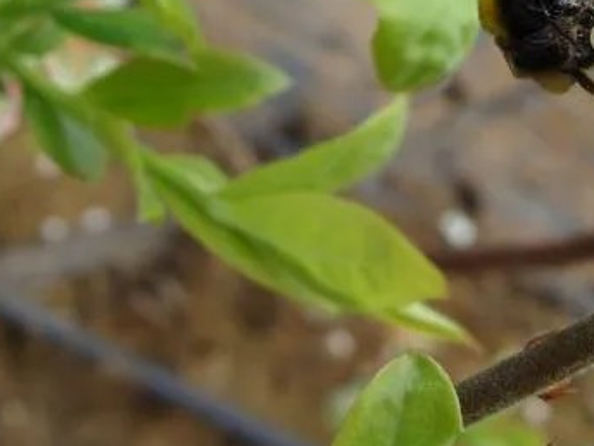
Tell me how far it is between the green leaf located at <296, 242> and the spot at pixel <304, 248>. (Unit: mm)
Around 1mm, point to point.
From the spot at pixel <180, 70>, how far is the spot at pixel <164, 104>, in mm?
Estimated: 3mm.
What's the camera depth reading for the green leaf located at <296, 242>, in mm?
Roughly 173mm from the viewpoint.
